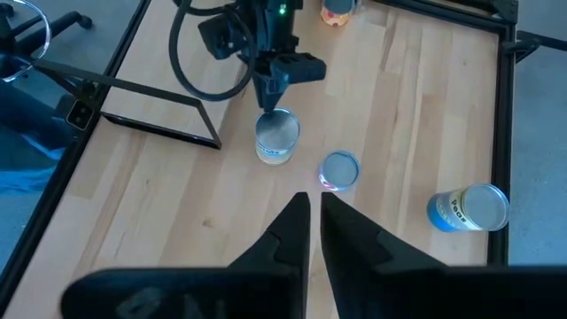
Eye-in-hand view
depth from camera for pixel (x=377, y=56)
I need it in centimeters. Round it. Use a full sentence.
The image puts pixel (x=377, y=56) at a depth of 58 centimeters.
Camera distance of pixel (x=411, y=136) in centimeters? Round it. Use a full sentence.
The range from the camera to pixel (x=411, y=136) is 54 centimeters.
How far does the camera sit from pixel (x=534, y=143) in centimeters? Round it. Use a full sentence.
From the look of it, pixel (x=534, y=143) is 150 centimeters from the camera.
